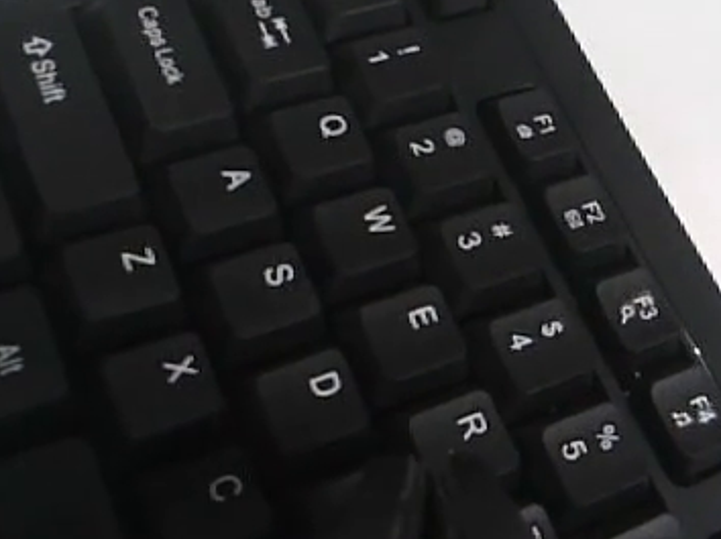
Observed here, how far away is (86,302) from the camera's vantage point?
151mm

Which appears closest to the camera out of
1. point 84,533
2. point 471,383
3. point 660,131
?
point 84,533

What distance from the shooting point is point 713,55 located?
229 mm

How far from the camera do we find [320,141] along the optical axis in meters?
0.170

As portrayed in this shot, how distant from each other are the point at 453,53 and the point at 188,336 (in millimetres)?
75

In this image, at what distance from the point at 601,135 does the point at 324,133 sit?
0.052 meters

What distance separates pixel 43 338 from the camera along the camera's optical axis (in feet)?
0.487

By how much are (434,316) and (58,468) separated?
0.060 meters

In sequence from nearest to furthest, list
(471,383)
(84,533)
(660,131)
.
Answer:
(84,533) → (471,383) → (660,131)

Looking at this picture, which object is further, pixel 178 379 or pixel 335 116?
pixel 335 116

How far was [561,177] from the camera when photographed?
177mm

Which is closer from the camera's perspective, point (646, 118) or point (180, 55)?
point (180, 55)

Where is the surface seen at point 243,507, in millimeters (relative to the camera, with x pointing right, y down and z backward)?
(-16, 34, -142)

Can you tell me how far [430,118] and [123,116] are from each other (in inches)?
2.03

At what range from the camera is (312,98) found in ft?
0.578

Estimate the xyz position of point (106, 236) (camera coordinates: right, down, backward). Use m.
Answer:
(-0.039, -0.005, -0.156)

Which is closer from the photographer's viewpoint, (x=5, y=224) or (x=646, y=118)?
(x=5, y=224)

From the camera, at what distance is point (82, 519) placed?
13.8 centimetres

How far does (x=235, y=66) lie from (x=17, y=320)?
57mm

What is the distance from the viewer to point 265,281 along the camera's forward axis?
15.7 cm

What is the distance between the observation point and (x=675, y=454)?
15.7 cm

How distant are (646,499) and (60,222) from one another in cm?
10.0

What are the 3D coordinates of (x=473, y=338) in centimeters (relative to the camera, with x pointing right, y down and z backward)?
(1.8, 1.1, -16.2)
